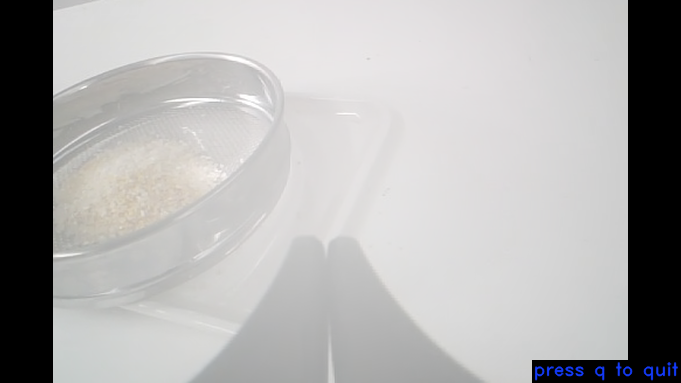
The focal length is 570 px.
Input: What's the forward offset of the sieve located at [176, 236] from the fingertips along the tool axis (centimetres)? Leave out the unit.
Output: 17.0
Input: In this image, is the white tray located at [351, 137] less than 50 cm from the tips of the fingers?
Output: yep
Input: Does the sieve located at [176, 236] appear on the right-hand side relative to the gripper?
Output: nope
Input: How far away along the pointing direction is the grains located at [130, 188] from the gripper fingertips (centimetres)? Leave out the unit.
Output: 24.0
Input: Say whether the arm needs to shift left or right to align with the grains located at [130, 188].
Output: left
